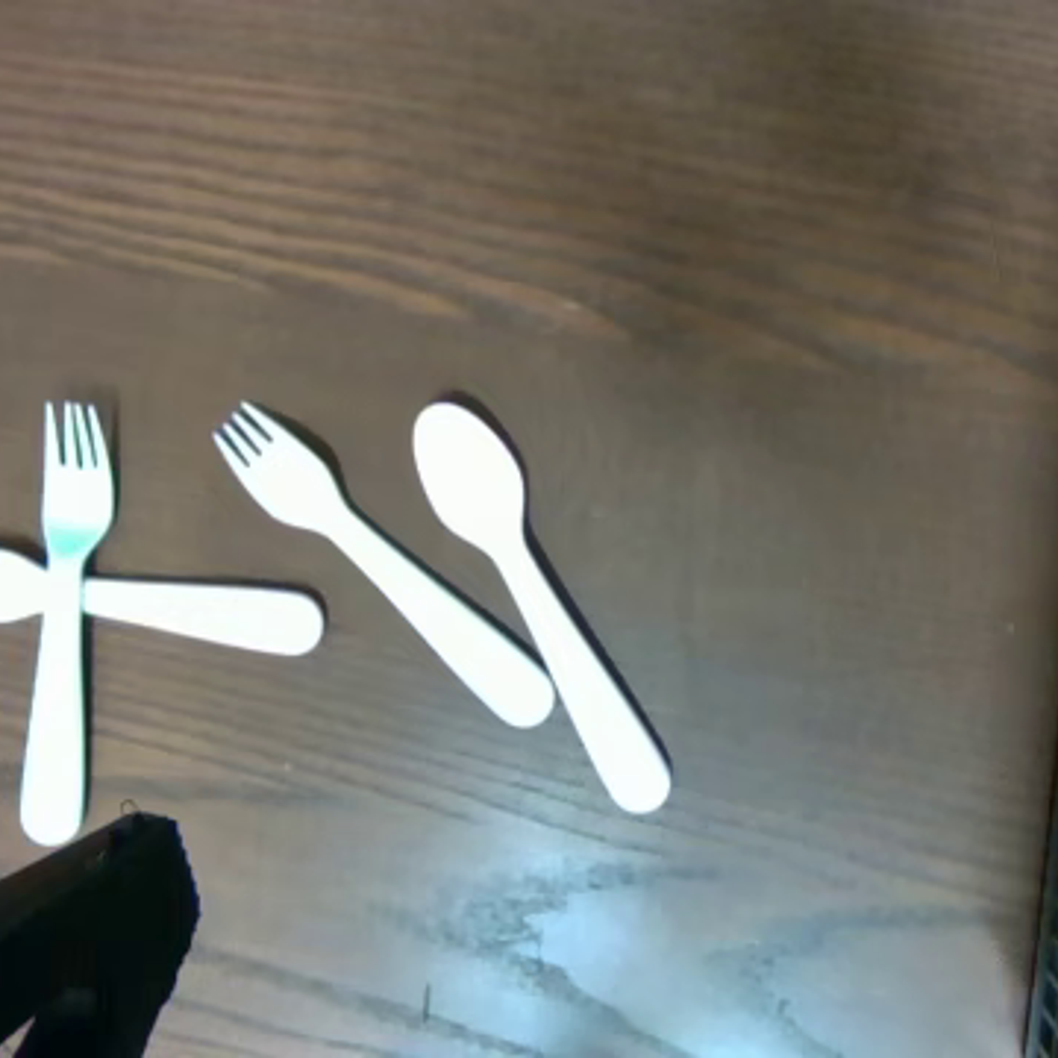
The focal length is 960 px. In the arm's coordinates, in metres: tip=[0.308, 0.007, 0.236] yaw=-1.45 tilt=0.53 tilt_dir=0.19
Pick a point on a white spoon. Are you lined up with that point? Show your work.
White spoon: at (468, 468)
Where the gripper would land: (646, 675)
Gap right in the picture ≈ -0.065 m
Gap up in the picture ≈ 0.073 m
Picture right, in the arm's axes = (cos(yaw), sin(yaw)) = (cos(-1.45), sin(-1.45)) = (0.121, -0.993)
Picture up, in the arm's axes = (-sin(yaw), cos(yaw)) = (0.993, 0.121)
Move = gap right × picture right + gap up × picture up = -0.065 × (0.121, -0.993) + 0.073 × (0.993, 0.121) = (0.065, 0.073) m
Goal = tip + move = (0.308, 0.007) + (0.065, 0.073) = (0.373, 0.080) m
Length of the move = √(0.065² + 0.073²) = 0.098 m
Lined up (within 0.02 m)? 0.098 ≥ 0.02, so no
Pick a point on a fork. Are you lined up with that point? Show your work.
Fork: at (74, 501)
Where the gripper would land: (646, 675)
Gap right in the picture ≈ -0.213 m
Gap up in the picture ≈ 0.060 m
Picture right, in the arm's axes = (cos(yaw), sin(yaw)) = (cos(-1.45), sin(-1.45)) = (0.121, -0.993)
Picture up, in the arm's axes = (-sin(yaw), cos(yaw)) = (0.993, 0.121)
Move = gap right × picture right + gap up × picture up = -0.213 × (0.121, -0.993) + 0.060 × (0.993, 0.121) = (0.034, 0.219) m
Goal = tip + move = (0.308, 0.007) + (0.034, 0.219) = (0.342, 0.226) m
Length of the move = √(0.034² + 0.219²) = 0.222 m
Lined up (within 0.02 m)? 0.222 ≥ 0.02, so no
